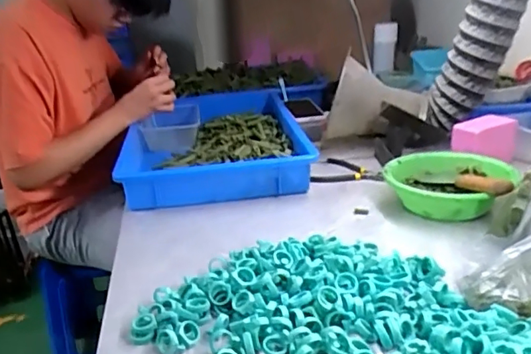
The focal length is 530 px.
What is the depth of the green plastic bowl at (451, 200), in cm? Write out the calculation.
Edges: (383, 177), (521, 177)
True size ≈ 23.3 cm
Apparent size = 521 − 383 = 138 px
Distance = focal length × true size / apparent size = 530 × 23.3 / 138 = 89.5 cm
